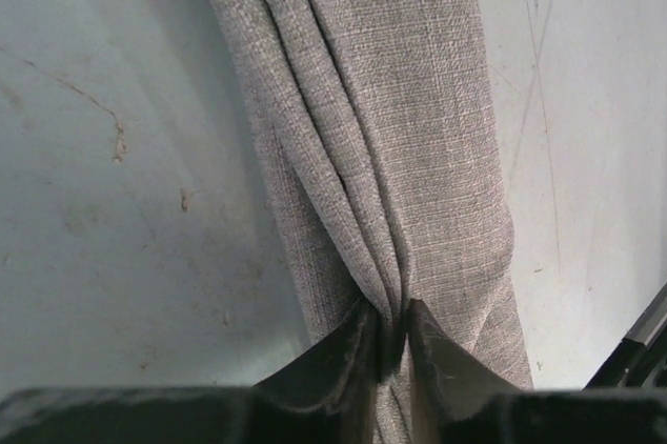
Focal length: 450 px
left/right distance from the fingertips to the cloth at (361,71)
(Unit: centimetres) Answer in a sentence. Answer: I'd say 0.8 cm left.
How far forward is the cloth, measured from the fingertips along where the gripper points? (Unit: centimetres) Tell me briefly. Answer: 3.3 cm from the fingertips.
